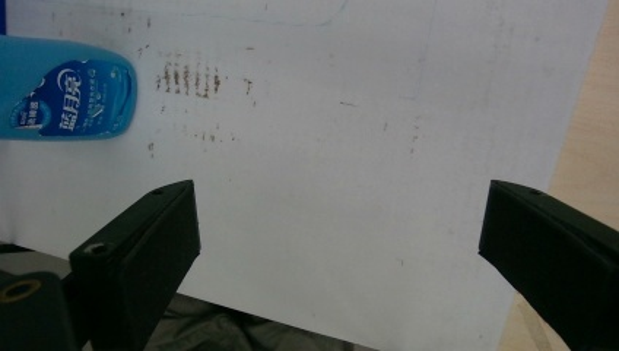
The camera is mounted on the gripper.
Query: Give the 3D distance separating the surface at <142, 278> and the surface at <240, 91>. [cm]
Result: I get 26.6 cm.
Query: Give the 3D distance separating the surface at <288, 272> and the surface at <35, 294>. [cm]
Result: I get 28.7 cm.
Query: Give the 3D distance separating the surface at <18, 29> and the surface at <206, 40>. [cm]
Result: I get 23.3 cm.
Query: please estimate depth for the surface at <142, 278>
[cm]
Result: About 6.7 cm from the camera.
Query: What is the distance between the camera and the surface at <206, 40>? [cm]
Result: Close to 30.9 cm.
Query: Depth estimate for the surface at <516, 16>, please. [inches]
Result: It's 9.9 in away.
